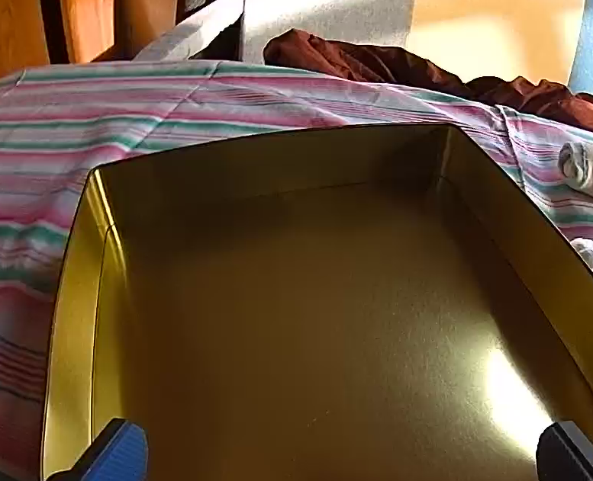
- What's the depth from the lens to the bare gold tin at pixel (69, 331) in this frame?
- It's roughly 22cm from the lens.
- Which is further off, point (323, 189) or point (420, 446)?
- My answer is point (323, 189).
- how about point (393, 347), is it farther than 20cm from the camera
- yes
